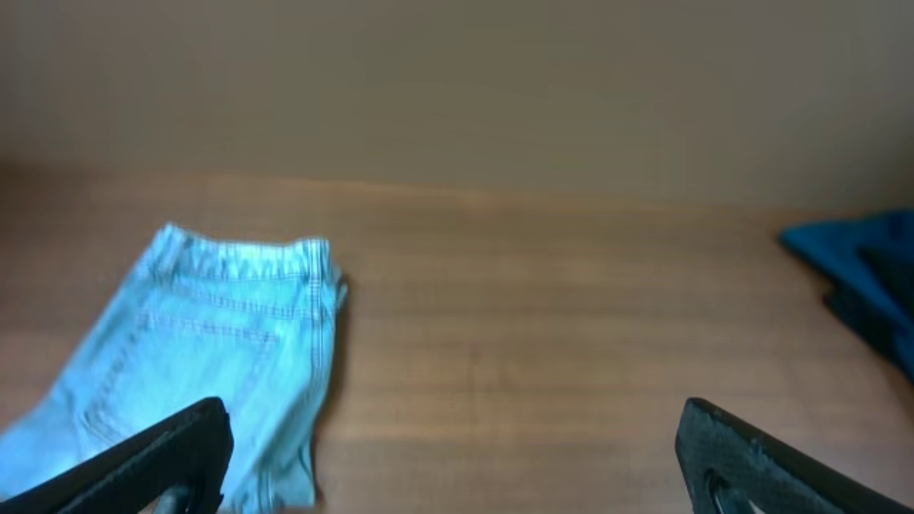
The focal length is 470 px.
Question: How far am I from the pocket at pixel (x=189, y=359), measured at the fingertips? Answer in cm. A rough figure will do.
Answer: 40 cm

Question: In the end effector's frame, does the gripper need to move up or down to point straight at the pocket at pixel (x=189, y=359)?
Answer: down

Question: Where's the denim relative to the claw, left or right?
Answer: left

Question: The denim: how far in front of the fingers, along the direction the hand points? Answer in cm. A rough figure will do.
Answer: 29 cm

